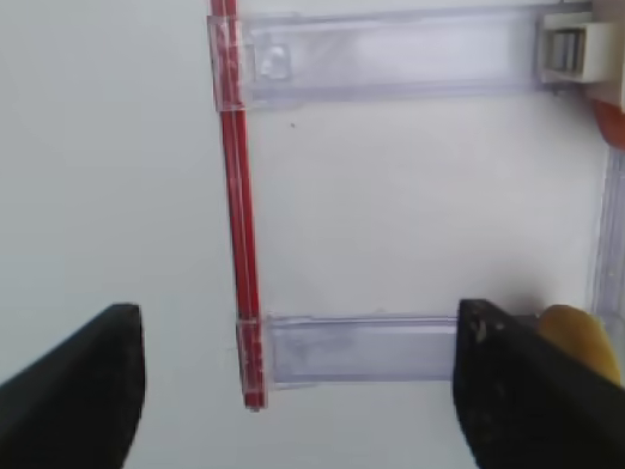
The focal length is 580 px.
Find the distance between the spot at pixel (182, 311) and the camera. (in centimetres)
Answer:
It's 29.0 centimetres away.
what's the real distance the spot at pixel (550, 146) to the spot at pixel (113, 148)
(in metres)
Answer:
Estimated: 0.192 metres.
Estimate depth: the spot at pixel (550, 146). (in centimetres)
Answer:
The spot at pixel (550, 146) sits about 25.6 centimetres away.
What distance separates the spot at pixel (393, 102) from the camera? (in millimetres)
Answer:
Somewhere near 251 millimetres.
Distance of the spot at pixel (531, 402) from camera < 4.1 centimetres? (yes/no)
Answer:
no
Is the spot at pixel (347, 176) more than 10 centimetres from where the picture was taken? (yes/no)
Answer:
yes
